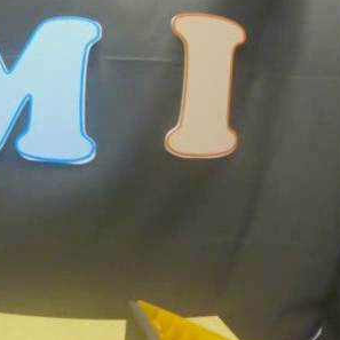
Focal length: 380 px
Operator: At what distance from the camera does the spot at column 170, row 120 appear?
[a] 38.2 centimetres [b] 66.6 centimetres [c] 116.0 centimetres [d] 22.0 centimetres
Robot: [b] 66.6 centimetres
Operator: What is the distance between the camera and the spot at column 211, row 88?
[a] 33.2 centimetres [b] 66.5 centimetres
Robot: [b] 66.5 centimetres
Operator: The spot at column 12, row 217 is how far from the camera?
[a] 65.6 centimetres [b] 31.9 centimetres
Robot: [a] 65.6 centimetres
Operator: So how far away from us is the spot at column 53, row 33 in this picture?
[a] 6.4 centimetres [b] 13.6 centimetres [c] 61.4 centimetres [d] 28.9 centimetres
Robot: [c] 61.4 centimetres
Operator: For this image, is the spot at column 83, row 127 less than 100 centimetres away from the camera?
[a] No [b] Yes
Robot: [b] Yes
